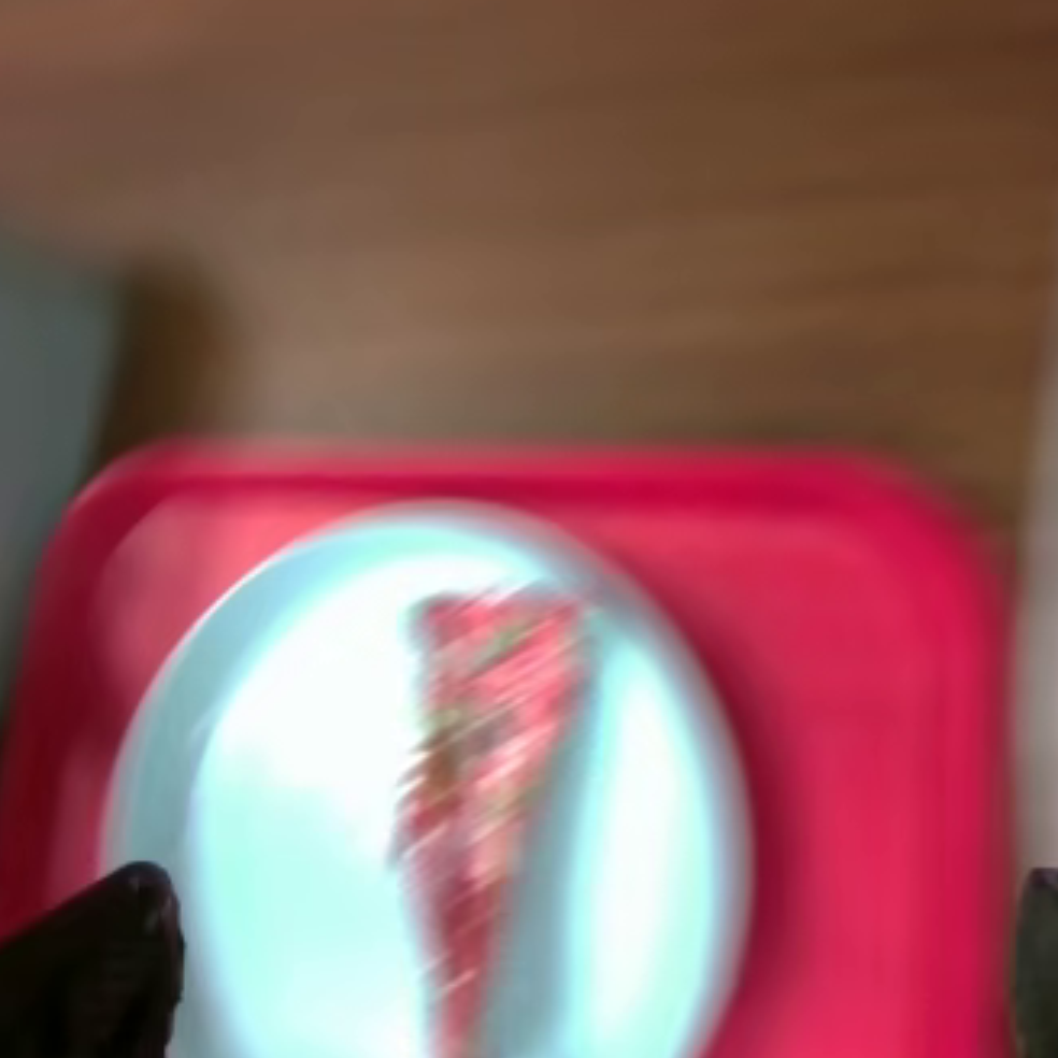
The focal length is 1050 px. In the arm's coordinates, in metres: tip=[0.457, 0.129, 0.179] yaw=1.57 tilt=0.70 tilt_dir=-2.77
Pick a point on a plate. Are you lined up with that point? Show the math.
Plate: pixel (275, 727)
Where the gripper would land if lowered vertically: (805, 818)
Gap right in the picture ≈ -0.156 m
Gap up in the picture ≈ 0.023 m
Picture right, in the arm's axes = (cos(yaw), sin(yaw)) = (cos(1.57), sin(1.57)) = (0.001, 1.000)
Picture up, in the arm's axes = (-sin(yaw), cos(yaw)) = (-1.000, 0.001)
Move = gap right × picture right + gap up × picture up = -0.156 × (0.001, 1.000) + 0.023 × (-1.000, 0.001) = (-0.023, -0.156) m
Goal = tip + move = (0.457, 0.129) + (-0.023, -0.156) = (0.434, -0.027) m
Distance to move = √((-0.023)² + (-0.156)²) = 0.158 m
Lined up (within 0.02 m)? 0.158 ≥ 0.02, so no
